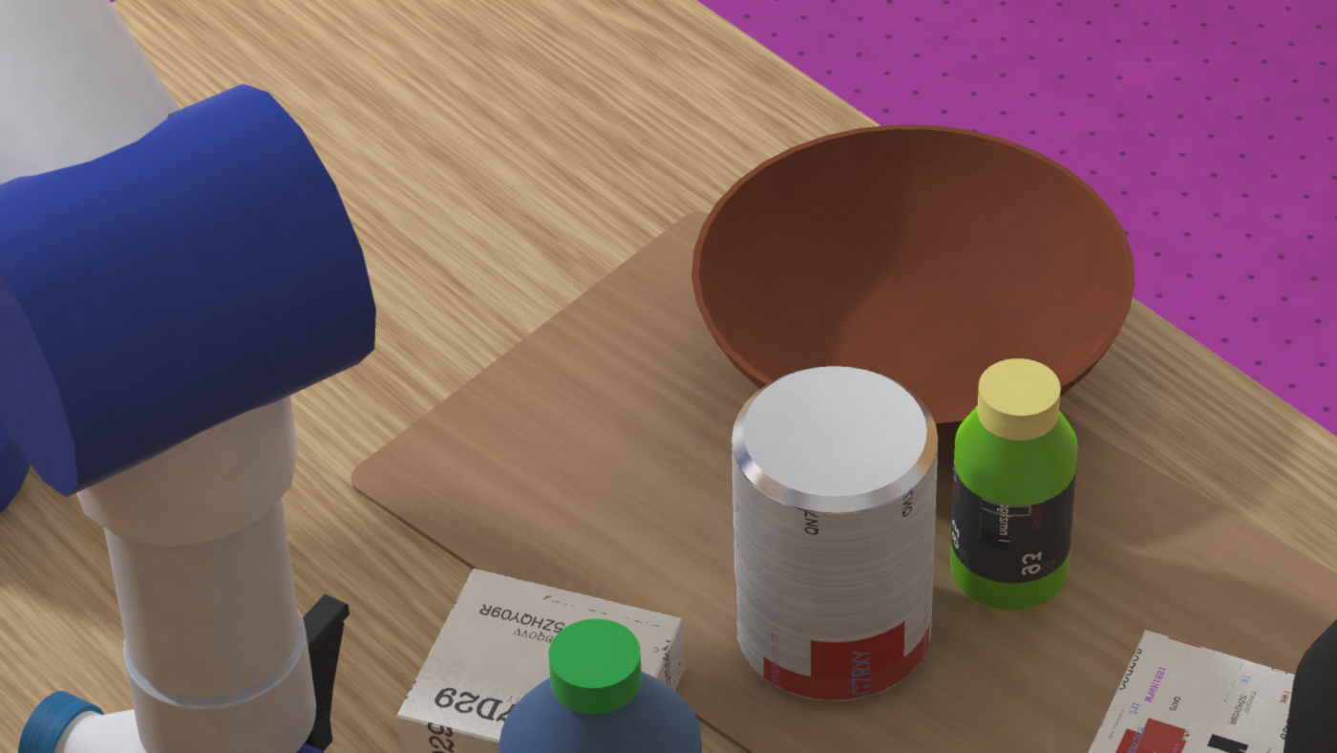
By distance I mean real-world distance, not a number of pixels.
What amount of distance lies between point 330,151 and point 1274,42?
1.66 meters

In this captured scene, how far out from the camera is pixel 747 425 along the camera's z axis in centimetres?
128.5

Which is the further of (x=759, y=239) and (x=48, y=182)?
(x=759, y=239)

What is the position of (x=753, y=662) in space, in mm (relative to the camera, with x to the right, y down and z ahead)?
(32, 107, 1338)

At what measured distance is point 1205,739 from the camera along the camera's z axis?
1281mm

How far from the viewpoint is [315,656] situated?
1.16 metres

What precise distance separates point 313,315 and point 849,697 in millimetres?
402

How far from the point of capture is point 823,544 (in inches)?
49.99

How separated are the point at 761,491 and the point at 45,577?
30.7cm

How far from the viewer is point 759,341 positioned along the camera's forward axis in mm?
1453

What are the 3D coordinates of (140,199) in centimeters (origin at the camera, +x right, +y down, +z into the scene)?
(-14.3, -4.8, 97.1)

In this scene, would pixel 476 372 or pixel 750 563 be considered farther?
pixel 476 372

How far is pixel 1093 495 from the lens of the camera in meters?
1.41

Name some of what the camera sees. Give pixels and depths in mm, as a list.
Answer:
- can (834, 532): 1265 mm
- bowl (913, 264): 1498 mm

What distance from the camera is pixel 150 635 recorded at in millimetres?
1071

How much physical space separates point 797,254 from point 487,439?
0.16 m

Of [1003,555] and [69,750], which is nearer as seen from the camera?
[69,750]

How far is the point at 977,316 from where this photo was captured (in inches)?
58.11
